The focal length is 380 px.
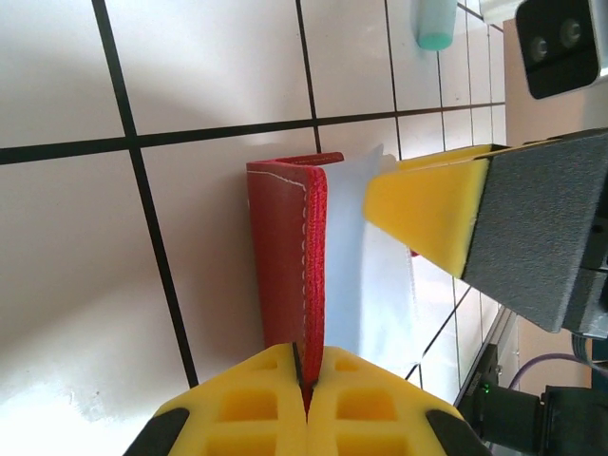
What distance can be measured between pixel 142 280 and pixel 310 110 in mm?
117

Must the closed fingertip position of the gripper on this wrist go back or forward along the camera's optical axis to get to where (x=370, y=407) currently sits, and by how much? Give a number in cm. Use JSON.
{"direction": "back", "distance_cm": 2.2}

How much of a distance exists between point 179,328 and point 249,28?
0.405 feet

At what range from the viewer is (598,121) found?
0.549 m

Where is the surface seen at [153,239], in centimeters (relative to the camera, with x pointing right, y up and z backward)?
(-5.0, -0.3, -12.5)

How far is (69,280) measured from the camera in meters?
0.106

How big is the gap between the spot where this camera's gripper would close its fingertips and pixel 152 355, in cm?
6.2

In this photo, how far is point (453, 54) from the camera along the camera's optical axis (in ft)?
1.198

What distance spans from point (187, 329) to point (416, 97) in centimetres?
25.1

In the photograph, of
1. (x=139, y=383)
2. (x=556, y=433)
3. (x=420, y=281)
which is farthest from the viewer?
(x=556, y=433)

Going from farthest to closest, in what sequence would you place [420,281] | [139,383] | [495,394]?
1. [495,394]
2. [420,281]
3. [139,383]

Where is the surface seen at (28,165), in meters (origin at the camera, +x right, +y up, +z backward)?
(-0.072, 0.017, -0.097)

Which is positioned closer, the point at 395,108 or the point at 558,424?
the point at 395,108

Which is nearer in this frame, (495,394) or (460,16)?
(460,16)

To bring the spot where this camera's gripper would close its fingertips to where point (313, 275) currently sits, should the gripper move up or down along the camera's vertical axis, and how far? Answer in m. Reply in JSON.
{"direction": "up", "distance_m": 0.025}

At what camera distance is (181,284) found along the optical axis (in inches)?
5.29

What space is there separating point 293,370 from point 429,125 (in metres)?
0.291

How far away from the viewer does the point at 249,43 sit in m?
0.156

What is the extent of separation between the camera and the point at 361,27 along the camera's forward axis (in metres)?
0.227

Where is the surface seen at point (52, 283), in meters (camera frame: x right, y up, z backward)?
(-0.069, -0.015, -0.102)

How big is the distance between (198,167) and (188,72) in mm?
34

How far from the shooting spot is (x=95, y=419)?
0.112m

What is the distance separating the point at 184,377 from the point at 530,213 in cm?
12.6

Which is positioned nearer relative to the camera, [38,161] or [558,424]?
[38,161]

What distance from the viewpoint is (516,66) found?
0.584 meters

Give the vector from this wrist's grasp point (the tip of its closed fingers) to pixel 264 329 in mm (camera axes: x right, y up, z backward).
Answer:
(-17, -8, -66)

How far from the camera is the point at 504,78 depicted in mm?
551
